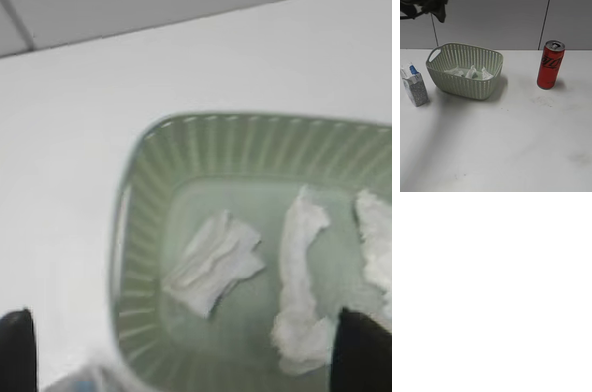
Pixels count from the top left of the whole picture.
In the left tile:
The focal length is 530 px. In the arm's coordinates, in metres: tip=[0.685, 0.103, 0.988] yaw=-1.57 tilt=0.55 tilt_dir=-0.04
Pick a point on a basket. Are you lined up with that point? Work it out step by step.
Basket: at (150, 248)
Where the gripper would land: (169, 327)
Error right in the picture ≈ -0.013 m
Error up in the picture ≈ 0.049 m
Picture right, in the arm's axes = (cos(yaw), sin(yaw)) = (cos(-1.57), sin(-1.57)) = (0.001, -1.000)
Picture up, in the arm's axes = (-sin(yaw), cos(yaw)) = (1.000, 0.001)
Move = error right × picture right + error up × picture up = -0.013 × (0.001, -1.000) + 0.049 × (1.000, 0.001) = (0.049, 0.013) m
Goal = tip + move = (0.685, 0.103) + (0.049, 0.013) = (0.734, 0.116) m
Length of the move = √(0.049² + 0.013²) = 0.051 m
Lined up (within 0.02 m)? 0.051 ≥ 0.02, so no
